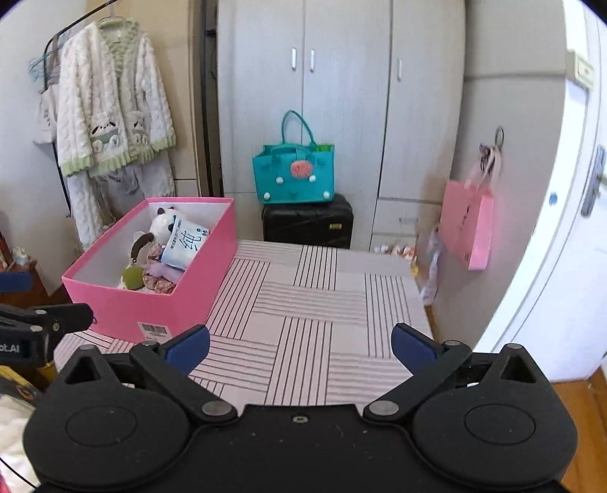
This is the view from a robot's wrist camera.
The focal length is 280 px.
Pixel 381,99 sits 97.8 cm from the camera.
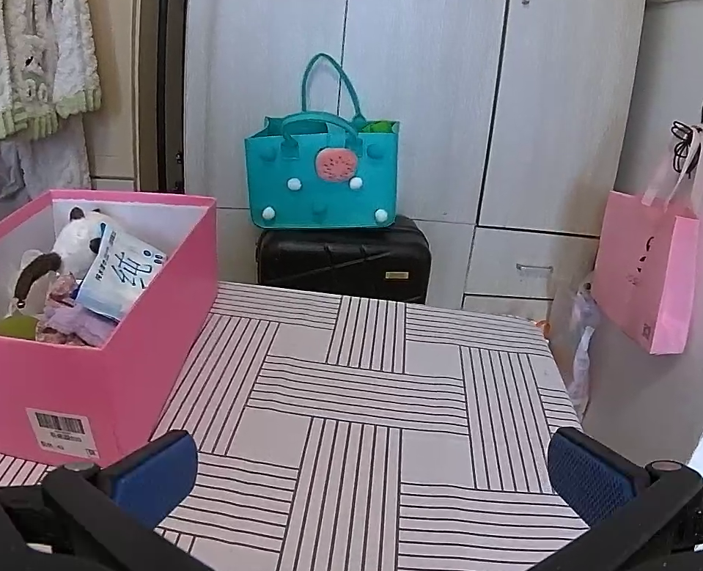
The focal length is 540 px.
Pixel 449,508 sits 34.7 cm from the camera.
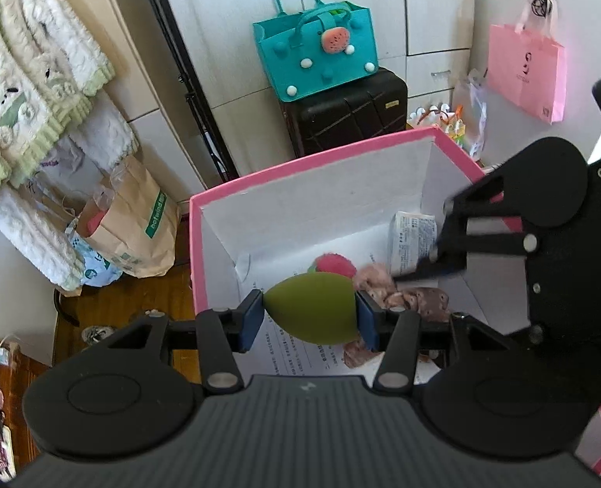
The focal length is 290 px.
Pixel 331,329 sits 14.6 cm from the camera.
